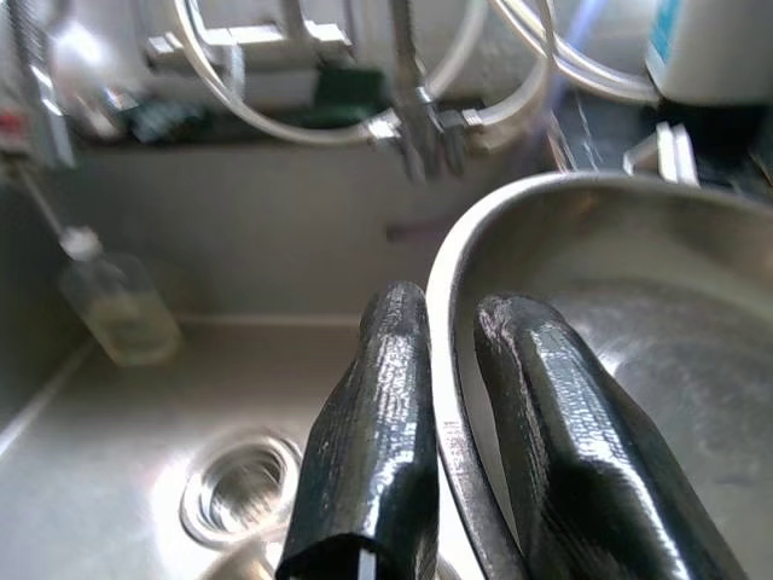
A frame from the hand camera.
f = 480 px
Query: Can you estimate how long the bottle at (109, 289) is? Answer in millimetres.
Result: about 175 millimetres
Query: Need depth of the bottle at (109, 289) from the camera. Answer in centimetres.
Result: about 49.8 centimetres
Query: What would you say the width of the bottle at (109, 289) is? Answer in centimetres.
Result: about 8.8 centimetres
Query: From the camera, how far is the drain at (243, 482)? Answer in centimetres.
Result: about 44.2 centimetres
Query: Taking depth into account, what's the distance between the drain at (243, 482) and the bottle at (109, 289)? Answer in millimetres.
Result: about 242 millimetres
